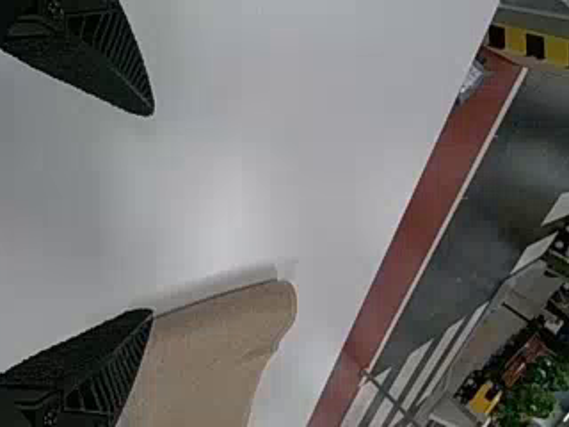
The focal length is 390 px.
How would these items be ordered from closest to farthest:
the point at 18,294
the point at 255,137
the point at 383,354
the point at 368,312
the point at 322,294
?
the point at 18,294, the point at 255,137, the point at 322,294, the point at 368,312, the point at 383,354

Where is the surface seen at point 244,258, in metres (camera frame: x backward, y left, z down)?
(-0.365, 0.037, 0.043)

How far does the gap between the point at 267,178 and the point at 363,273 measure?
27.4cm

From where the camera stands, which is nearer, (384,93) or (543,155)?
(384,93)

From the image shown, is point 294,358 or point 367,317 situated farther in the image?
point 367,317

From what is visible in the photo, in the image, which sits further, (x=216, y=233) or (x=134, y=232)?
(x=216, y=233)

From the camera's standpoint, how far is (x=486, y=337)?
695.8 centimetres

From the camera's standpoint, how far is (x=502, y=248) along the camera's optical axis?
15.032 feet

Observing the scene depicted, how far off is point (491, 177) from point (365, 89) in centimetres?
322.6

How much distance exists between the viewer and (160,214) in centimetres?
28.2

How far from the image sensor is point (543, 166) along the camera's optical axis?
156.75 inches

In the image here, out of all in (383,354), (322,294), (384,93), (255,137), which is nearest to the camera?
(255,137)

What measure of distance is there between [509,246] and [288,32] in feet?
17.692

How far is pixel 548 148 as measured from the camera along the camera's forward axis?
12.327ft

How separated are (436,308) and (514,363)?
7178 millimetres

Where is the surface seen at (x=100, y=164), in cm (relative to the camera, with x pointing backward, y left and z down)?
(-23.7, 11.0, -2.9)

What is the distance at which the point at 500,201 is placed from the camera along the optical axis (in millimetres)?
3615

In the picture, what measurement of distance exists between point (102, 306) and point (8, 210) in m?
0.103

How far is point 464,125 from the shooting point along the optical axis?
90.72 inches

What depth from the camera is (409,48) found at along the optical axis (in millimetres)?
357

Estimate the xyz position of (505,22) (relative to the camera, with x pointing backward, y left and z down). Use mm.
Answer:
(-1733, -1041, -900)

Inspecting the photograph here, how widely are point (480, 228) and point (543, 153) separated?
1043 millimetres

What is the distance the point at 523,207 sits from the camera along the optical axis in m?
4.287
